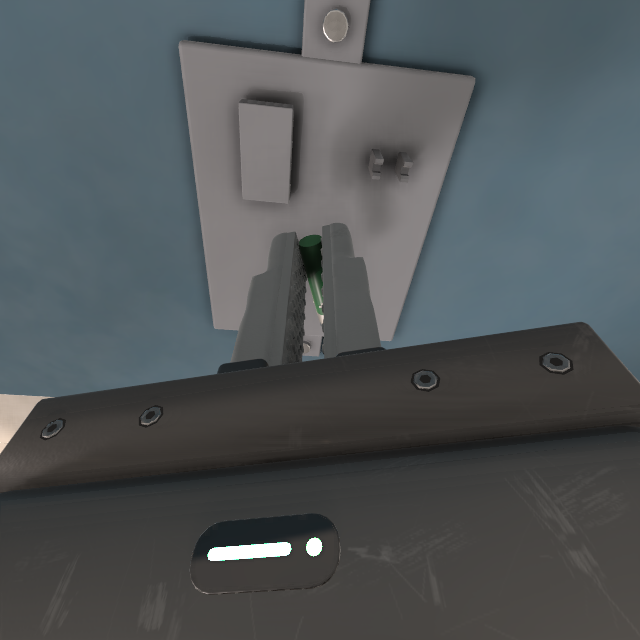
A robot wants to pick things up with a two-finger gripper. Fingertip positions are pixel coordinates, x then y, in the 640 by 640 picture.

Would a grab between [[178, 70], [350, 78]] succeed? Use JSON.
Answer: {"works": false, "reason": "misses"}

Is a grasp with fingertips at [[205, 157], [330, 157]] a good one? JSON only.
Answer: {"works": true}

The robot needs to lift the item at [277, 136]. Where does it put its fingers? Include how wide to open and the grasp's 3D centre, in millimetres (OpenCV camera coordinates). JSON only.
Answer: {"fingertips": [[216, 146], [316, 158]], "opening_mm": 45, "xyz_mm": [-24, -75, 160]}

